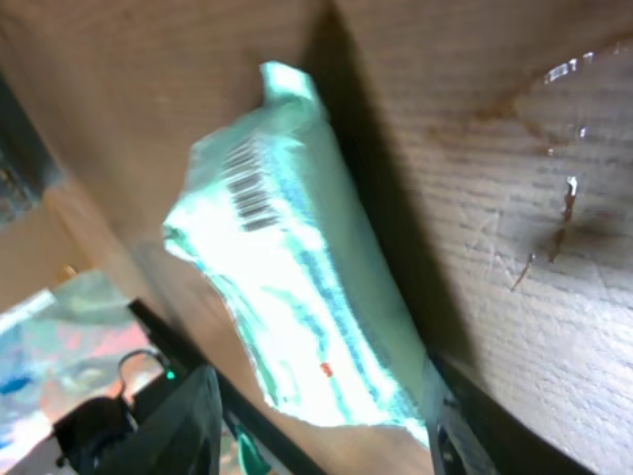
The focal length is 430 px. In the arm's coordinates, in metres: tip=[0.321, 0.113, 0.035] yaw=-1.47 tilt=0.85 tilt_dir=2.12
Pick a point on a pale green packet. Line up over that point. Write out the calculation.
Pale green packet: pixel (268, 226)
Spot straight below the gripper: (438, 271)
Error right in the image ≈ -0.034 m
Error up in the image ≈ 0.016 m
Image right, in the arm's axes = (cos(yaw), sin(yaw)) = (cos(-1.47), sin(-1.47)) = (0.101, -0.995)
Image up, in the arm's axes = (-sin(yaw), cos(yaw)) = (0.995, 0.101)
Move = error right · image right + error up · image up = -0.034 · (0.101, -0.995) + 0.016 · (0.995, 0.101) = (0.012, 0.035) m
Target = tip + move = (0.321, 0.113) + (0.012, 0.035) = (0.333, 0.148) m
Distance to move = √(0.012² + 0.035²) = 0.037 m
Already lined up (within 0.02 m)? 0.037 ≥ 0.02, so no
